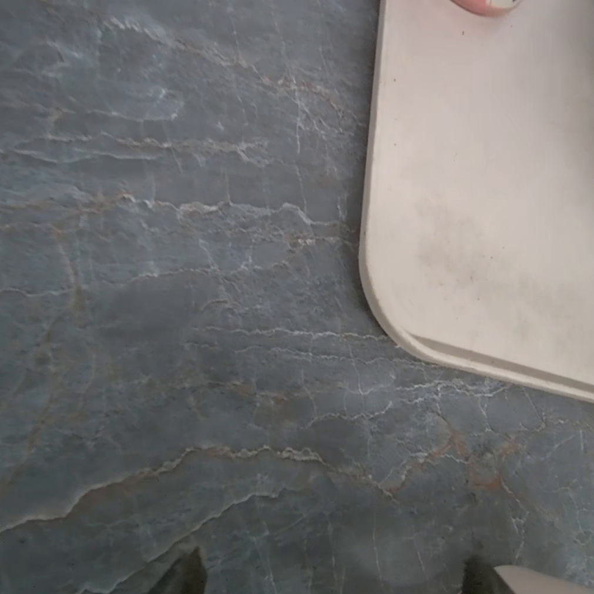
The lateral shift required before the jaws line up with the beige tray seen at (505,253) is 8.4 cm to the right.
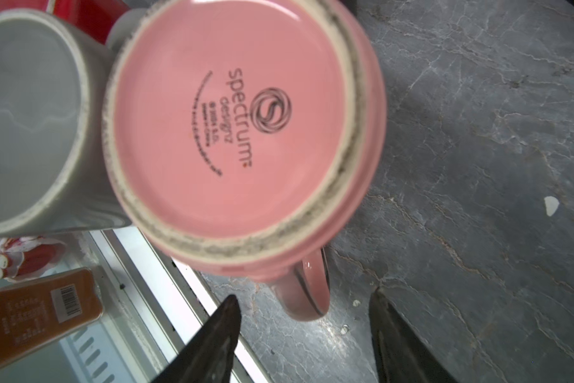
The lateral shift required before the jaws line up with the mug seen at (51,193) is 7.7 cm to the left.
